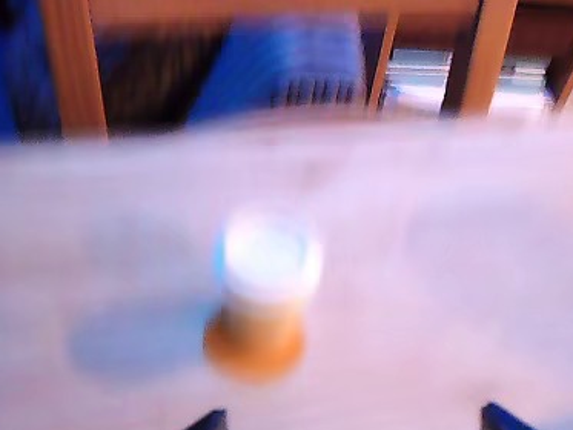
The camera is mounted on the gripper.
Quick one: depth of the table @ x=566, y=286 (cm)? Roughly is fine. 29 cm
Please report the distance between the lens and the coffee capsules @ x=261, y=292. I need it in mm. 222 mm
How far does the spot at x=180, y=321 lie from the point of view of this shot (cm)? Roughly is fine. 26 cm
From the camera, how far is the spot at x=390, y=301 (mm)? 276 mm
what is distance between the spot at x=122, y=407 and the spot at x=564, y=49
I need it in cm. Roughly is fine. 126 cm
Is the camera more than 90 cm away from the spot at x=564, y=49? Yes
